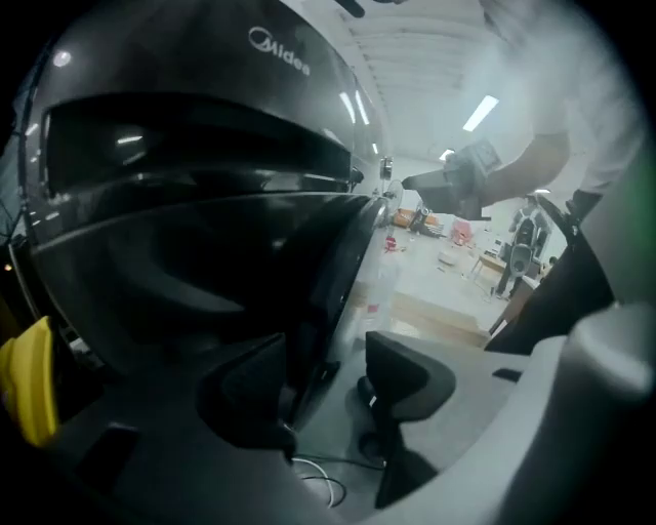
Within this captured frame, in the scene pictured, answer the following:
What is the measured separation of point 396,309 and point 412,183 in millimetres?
1248

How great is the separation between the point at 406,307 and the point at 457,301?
1.051m

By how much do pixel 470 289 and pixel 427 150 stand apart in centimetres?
471.0

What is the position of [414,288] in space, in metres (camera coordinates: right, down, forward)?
(1.106, 0.374, 1.819)

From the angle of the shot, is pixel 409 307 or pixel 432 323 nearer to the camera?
pixel 432 323

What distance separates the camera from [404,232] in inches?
187.66

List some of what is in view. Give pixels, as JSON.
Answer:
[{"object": "door", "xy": [195, 268]}]

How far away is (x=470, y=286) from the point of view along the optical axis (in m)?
2.121

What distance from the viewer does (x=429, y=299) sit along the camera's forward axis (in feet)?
5.313

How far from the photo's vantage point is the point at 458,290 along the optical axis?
6.397 feet

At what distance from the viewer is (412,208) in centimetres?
519.0

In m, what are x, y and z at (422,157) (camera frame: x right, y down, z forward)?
(3.455, -3.767, 4.537)

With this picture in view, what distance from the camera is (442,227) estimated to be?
488.4 cm

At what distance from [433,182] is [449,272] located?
3.184 m

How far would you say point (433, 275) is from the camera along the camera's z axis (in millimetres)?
2322

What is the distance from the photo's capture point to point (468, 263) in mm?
3152
